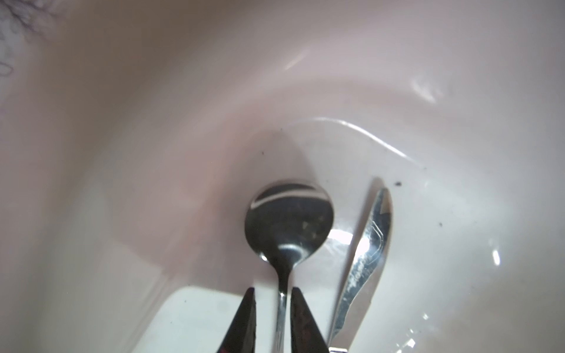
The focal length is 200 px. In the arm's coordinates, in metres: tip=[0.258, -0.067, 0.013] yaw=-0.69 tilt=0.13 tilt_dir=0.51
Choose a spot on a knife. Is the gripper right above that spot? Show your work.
Knife: at (366, 253)
Going straight down, the gripper lands at: (272, 290)
Gap right in the image: about 0.043 m
Gap up in the image: about 0.022 m
Image right, in the arm's axes = (cos(yaw), sin(yaw)) = (cos(-0.69), sin(-0.69)) = (0.771, -0.637)
Image up, in the arm's axes = (-sin(yaw), cos(yaw)) = (0.637, 0.771)
Move = gap right * image right + gap up * image up = 0.043 * (0.771, -0.637) + 0.022 * (0.637, 0.771) = (0.047, -0.010) m
Target = tip + move = (0.258, -0.067) + (0.047, -0.010) = (0.305, -0.077) m
Length of the move = sqrt(0.047^2 + (-0.010)^2) = 0.048 m
Lined up (within 0.02 m)? 0.048 >= 0.02, so no
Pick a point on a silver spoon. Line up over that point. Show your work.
Silver spoon: at (289, 219)
Going straight down, the gripper lands at: (272, 290)
Gap right in the image: about 0.007 m
Gap up in the image: about 0.042 m
Image right, in the arm's axes = (cos(yaw), sin(yaw)) = (cos(-0.69), sin(-0.69)) = (0.771, -0.637)
Image up, in the arm's axes = (-sin(yaw), cos(yaw)) = (0.637, 0.771)
Move = gap right * image right + gap up * image up = 0.007 * (0.771, -0.637) + 0.042 * (0.637, 0.771) = (0.032, 0.028) m
Target = tip + move = (0.258, -0.067) + (0.032, 0.028) = (0.290, -0.039) m
Length of the move = sqrt(0.032^2 + 0.028^2) = 0.043 m
Lined up before moving (within 0.02 m)? 0.043 >= 0.02, so no
